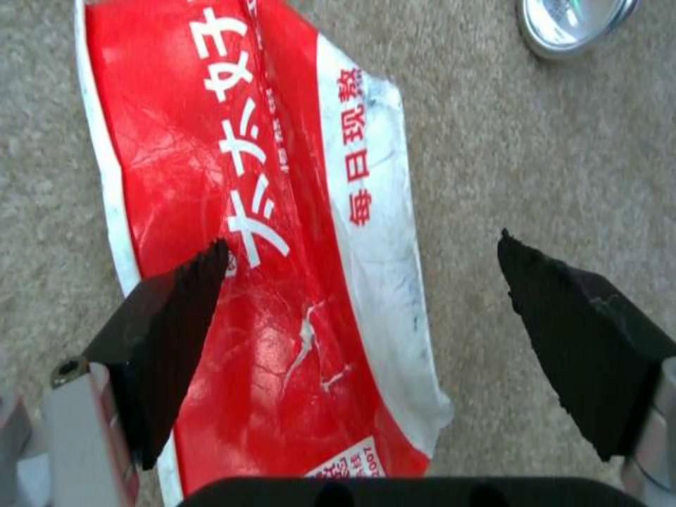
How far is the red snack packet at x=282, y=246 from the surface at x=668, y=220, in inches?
10.5 inches
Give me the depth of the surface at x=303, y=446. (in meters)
0.133 meters
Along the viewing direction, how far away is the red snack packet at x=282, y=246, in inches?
5.2 inches
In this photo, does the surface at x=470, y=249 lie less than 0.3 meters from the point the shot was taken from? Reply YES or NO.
YES
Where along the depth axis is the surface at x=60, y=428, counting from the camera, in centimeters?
6.1 centimeters
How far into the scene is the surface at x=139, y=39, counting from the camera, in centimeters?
12.3 centimeters
